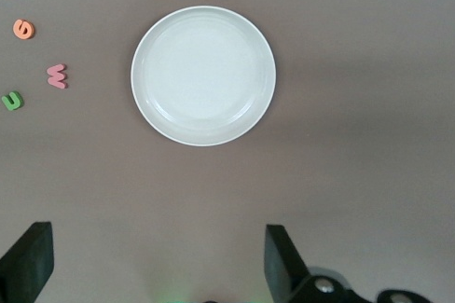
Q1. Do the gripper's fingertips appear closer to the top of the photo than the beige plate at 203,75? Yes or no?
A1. No.

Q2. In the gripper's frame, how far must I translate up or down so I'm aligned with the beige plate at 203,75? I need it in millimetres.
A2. The TCP, moving up or down in the gripper's own frame to center on the beige plate at 203,75, needs to go 54 millimetres up.

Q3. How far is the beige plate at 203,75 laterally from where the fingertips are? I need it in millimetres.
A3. 39 millimetres to the right to line up with the beige plate at 203,75.

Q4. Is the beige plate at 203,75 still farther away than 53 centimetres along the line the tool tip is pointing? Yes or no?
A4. no

